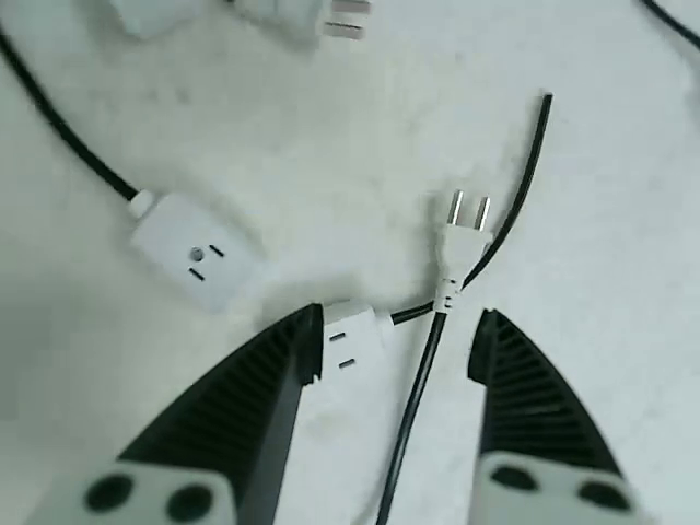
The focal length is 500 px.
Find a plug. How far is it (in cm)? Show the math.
Pixel: (205, 256)
Edge pixels: (150, 206), (242, 287)
Size in pixels = sqrt((242 - 150)**2 + (287 - 206)**2) = 123 px
Real size ~ 5.0 cm
Depth = focal length * real size / size in pixels = 500 * 5.0 / 123 = 20.3 cm
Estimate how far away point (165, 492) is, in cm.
7.2
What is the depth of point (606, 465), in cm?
8.0
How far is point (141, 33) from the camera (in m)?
0.20
